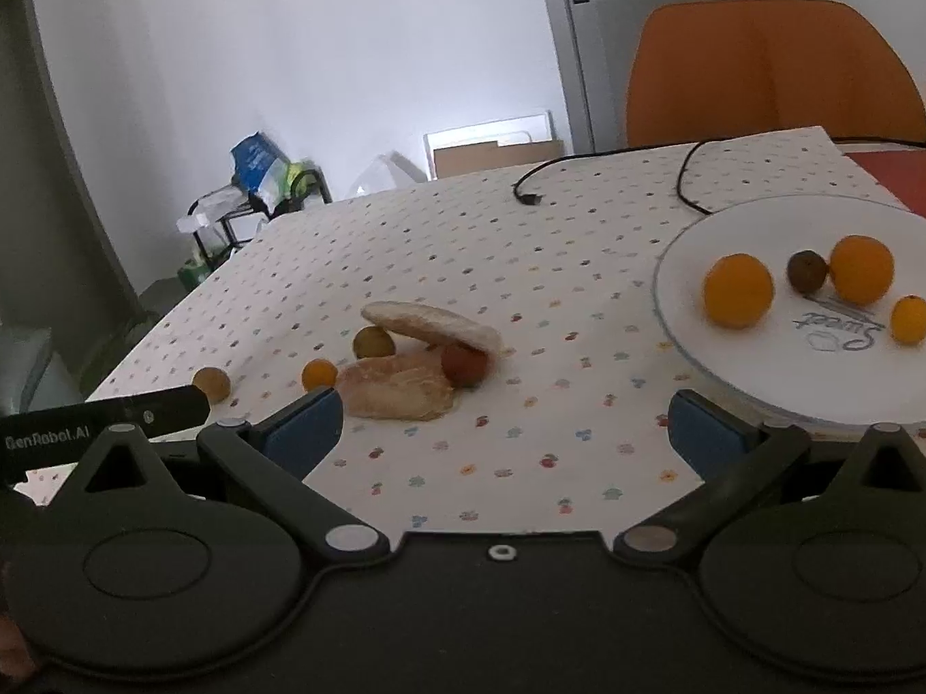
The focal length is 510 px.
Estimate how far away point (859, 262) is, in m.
0.232
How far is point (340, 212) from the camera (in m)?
0.596
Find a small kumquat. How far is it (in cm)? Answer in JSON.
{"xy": [911, 319], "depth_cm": 19.8}
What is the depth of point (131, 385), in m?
0.346
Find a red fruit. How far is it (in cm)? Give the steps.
Location: (465, 364)
Opposite edges: (441, 366), (489, 366)
Size in pixels = 489 - 441 = 48 px
Physical size ≈ 2.6 cm
Distance = focal length · physical size / size in pixels = 510 · 2.6 / 48 = 27.6 cm
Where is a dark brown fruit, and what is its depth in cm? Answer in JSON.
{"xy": [807, 272], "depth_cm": 25.8}
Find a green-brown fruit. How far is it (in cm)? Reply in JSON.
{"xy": [373, 343], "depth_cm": 29.7}
